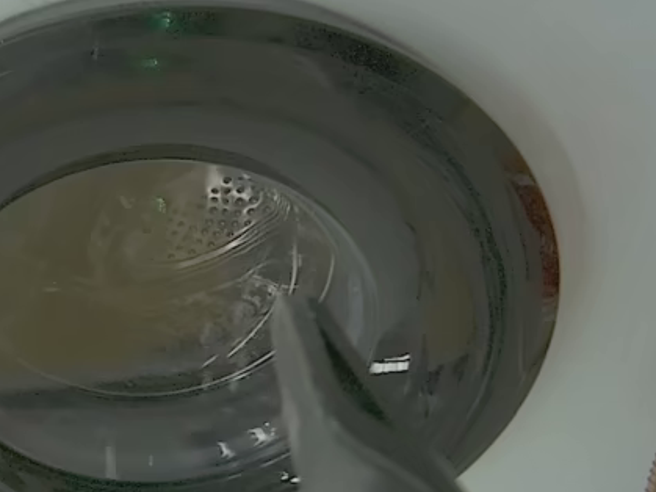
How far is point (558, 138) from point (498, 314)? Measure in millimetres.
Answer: approx. 110 millimetres
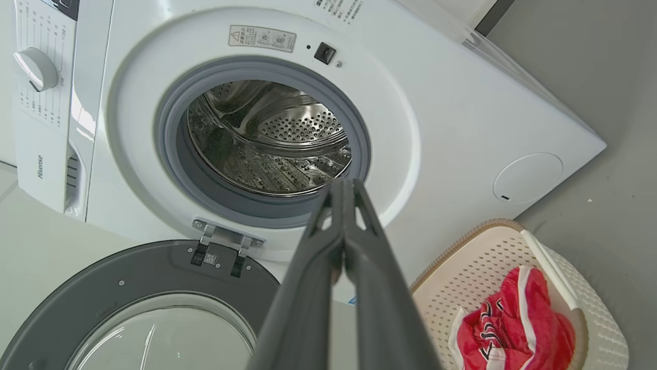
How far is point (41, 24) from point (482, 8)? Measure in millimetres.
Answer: approx. 980 millimetres
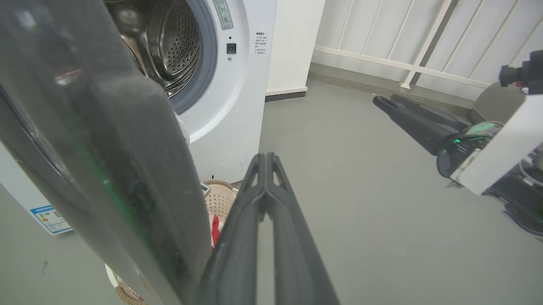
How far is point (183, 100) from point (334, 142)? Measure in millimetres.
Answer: approx. 809 millimetres
